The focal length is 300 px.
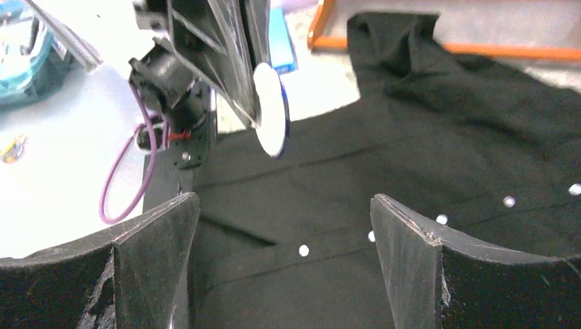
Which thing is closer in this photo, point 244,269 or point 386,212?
point 386,212

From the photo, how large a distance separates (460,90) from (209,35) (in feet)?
1.213

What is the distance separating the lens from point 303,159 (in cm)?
44.6

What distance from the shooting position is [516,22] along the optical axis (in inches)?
20.88

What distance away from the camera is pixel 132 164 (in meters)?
0.502

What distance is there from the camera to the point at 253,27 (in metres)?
0.146

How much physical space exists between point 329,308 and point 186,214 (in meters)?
0.259

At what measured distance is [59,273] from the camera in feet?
0.203

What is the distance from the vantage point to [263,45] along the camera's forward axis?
0.484 feet

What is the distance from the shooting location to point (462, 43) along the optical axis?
527 millimetres

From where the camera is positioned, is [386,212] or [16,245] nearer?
[386,212]

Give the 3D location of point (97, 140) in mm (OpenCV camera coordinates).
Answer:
(-367, -41, 546)

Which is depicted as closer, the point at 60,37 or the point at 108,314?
the point at 108,314

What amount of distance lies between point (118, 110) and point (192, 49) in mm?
495

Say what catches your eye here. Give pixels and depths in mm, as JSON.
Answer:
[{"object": "brooch", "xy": [270, 113], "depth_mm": 133}]

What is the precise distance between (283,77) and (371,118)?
192 millimetres

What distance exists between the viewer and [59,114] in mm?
606

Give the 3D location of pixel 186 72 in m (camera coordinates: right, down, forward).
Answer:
(-0.159, -0.130, 0.428)
